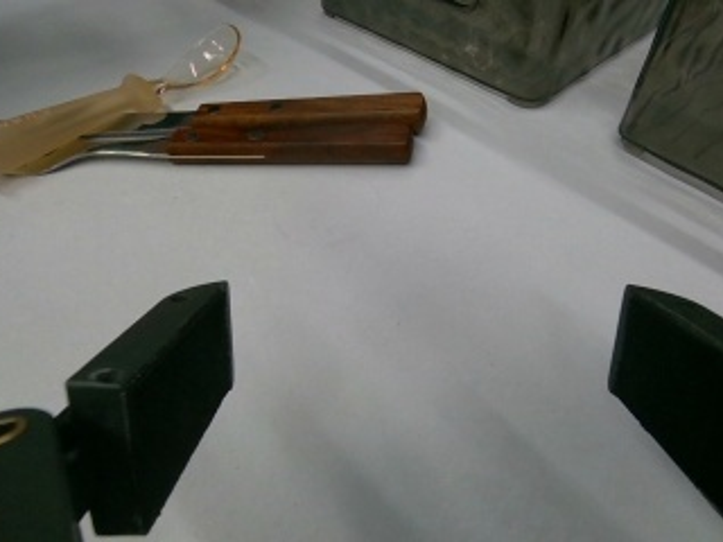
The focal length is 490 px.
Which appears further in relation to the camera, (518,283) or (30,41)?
(30,41)

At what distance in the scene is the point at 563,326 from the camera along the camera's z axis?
14.0 cm

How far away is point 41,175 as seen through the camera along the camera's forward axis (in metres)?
0.208

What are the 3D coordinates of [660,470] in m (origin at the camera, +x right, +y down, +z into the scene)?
(0.071, 0.047, 0.113)

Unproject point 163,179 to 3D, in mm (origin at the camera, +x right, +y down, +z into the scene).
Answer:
(-79, -37, 198)

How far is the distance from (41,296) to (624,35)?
0.849ft

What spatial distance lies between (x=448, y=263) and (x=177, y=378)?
0.102 meters

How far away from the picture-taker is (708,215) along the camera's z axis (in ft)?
0.528

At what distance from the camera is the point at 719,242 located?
0.504 ft

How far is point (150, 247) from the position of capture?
17.5 cm

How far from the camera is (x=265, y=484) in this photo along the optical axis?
0.396 ft

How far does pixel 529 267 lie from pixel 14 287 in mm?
173

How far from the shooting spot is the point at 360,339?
14.3 cm

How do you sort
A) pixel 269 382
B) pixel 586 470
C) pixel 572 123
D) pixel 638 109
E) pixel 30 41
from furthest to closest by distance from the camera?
pixel 30 41 → pixel 572 123 → pixel 638 109 → pixel 269 382 → pixel 586 470

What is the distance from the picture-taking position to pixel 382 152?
7.32 inches

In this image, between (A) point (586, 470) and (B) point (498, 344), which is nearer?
(A) point (586, 470)

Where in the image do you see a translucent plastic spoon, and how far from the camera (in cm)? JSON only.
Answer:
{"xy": [62, 123], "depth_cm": 20.6}

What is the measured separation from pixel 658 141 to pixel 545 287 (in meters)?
0.075
